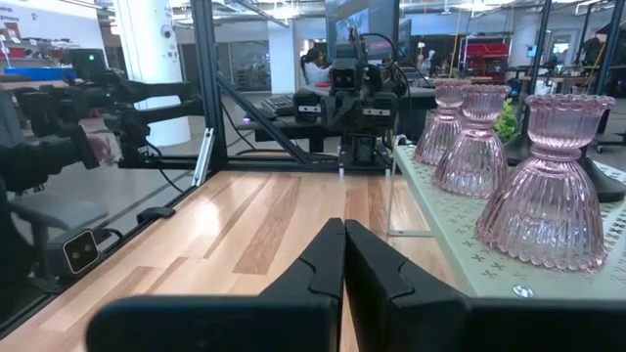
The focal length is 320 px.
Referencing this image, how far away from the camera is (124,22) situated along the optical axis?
9.331 feet

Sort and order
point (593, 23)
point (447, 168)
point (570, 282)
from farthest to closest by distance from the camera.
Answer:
point (593, 23) > point (447, 168) > point (570, 282)

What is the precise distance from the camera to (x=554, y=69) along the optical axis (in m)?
4.350

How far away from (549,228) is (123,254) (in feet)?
1.594

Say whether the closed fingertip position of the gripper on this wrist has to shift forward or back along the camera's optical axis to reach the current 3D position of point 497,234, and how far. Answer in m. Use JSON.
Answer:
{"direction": "forward", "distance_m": 0.095}

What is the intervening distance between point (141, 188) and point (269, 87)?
383.5cm

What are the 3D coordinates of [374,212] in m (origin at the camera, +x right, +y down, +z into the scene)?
(0.105, 0.059, 0.564)

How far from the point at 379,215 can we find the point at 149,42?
3.157 m

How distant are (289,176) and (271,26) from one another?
3878mm

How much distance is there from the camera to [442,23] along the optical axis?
159.39 inches

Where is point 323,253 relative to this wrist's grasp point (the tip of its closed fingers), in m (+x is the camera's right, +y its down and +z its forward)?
(-0.008, 0.000, -0.031)

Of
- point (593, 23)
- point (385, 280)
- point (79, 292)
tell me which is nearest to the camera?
point (385, 280)

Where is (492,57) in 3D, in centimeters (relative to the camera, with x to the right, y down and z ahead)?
(236.6, -161.9, 422.3)

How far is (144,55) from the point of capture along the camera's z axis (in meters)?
2.935

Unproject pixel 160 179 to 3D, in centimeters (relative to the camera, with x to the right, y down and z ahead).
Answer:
(-36.2, 0.1, 75.1)

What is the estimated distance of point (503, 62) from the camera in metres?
4.227

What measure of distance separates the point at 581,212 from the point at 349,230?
0.537 feet

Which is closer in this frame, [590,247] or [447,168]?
[590,247]

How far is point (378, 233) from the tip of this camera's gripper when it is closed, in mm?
401

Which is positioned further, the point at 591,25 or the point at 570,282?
the point at 591,25

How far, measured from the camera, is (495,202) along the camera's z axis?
214mm

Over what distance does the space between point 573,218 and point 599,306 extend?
184 mm

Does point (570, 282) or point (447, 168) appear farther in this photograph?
point (447, 168)

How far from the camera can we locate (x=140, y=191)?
684mm

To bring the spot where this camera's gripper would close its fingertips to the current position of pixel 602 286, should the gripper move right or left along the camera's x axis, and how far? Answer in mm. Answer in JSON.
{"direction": "right", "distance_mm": 139}

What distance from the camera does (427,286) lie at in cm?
6.2

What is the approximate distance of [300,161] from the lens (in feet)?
2.586
